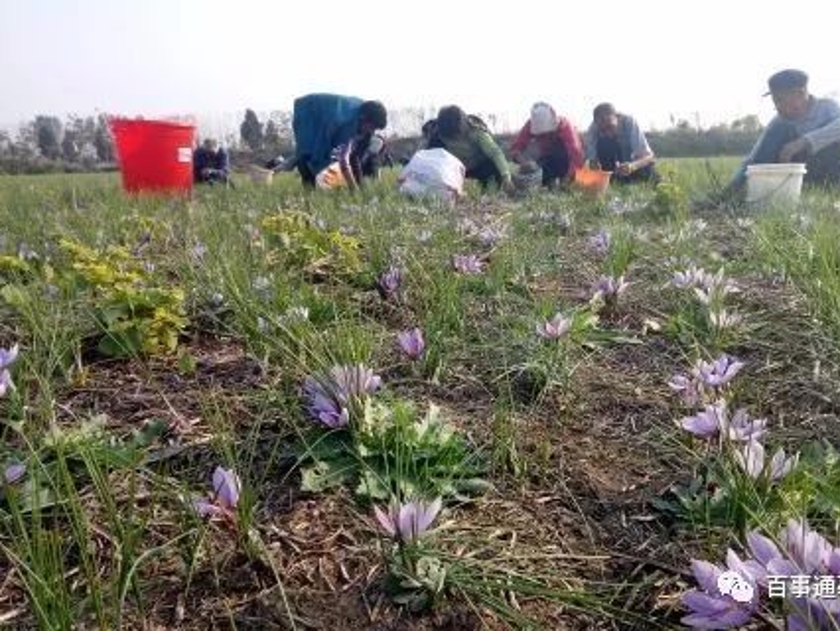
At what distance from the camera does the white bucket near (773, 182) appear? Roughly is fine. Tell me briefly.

The white bucket near (773, 182) sits 4.40 meters from the camera.

